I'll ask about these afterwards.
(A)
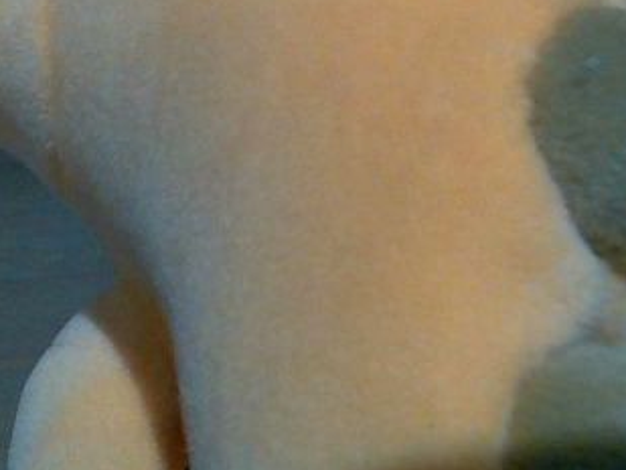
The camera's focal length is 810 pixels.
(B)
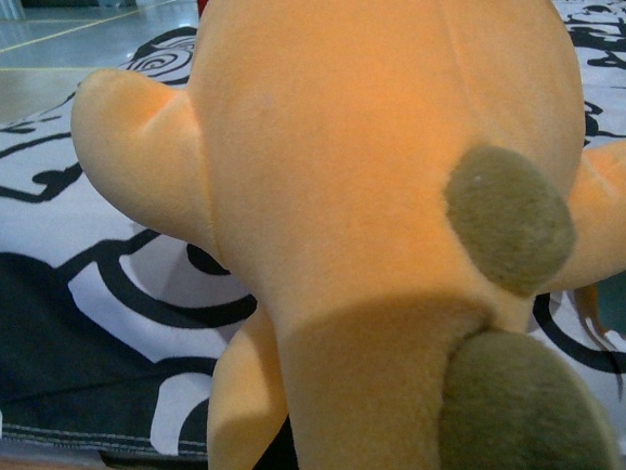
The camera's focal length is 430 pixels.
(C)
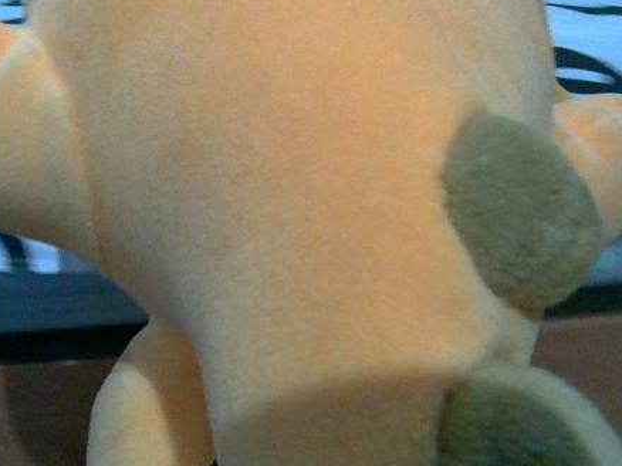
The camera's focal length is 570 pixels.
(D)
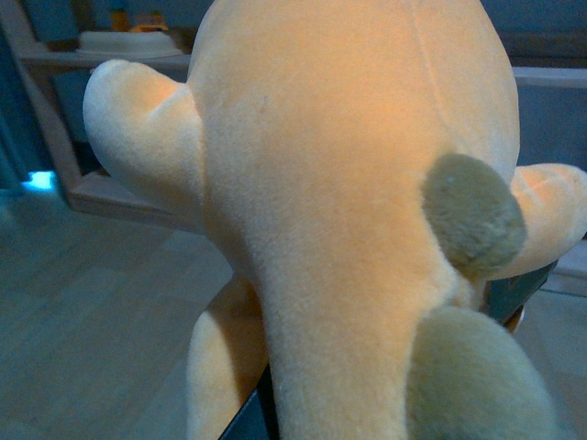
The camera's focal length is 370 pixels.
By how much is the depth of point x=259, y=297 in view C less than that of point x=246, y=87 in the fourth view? 0.8 inches.
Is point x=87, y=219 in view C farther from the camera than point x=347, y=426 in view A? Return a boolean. True
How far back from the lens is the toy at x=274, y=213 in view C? 2.6 inches.
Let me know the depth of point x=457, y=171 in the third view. 2.6 inches.
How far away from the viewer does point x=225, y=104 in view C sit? 2.8 inches.
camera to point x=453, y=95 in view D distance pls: 3.3 inches.
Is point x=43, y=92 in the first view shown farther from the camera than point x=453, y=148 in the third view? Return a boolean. True
